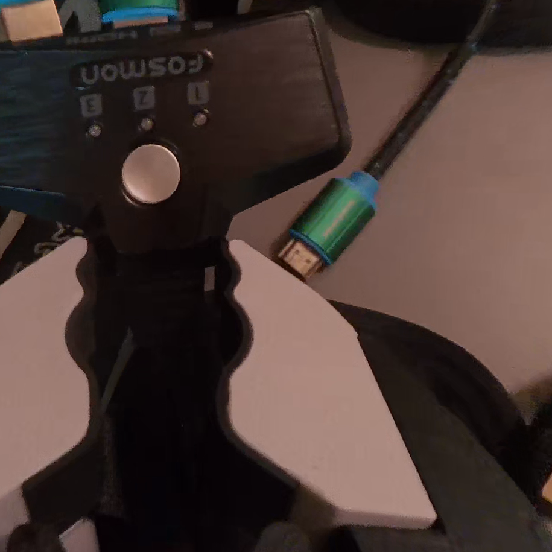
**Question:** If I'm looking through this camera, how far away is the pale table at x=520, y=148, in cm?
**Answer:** Roughly 20.0 cm.

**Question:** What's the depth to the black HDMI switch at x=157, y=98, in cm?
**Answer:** It's about 11.8 cm away.

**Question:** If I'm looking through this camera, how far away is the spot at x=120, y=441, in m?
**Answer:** Maybe 0.137 m.

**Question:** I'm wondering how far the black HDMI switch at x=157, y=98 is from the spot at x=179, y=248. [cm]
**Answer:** Looks like 3.9 cm.

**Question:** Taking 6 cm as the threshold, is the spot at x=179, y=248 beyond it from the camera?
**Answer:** Yes

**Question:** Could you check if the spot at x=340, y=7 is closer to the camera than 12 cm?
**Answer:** No

